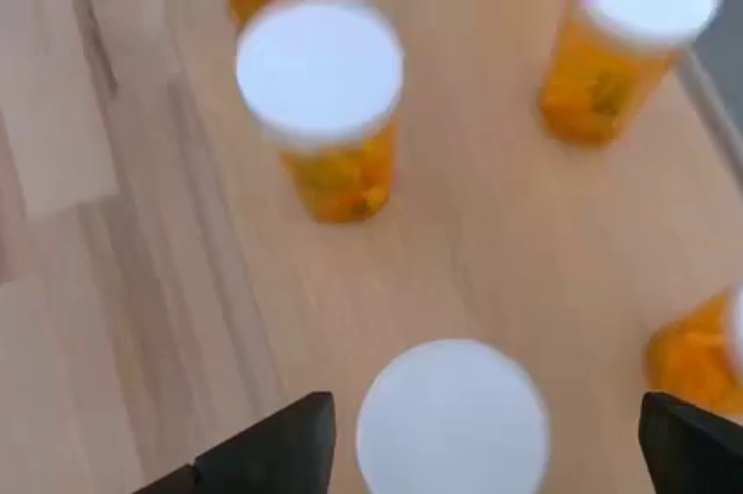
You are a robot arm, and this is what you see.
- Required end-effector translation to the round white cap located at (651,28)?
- 52 millimetres right, 77 millimetres up and 91 millimetres forward.
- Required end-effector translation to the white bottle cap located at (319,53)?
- 45 millimetres left, 69 millimetres up and 77 millimetres forward.
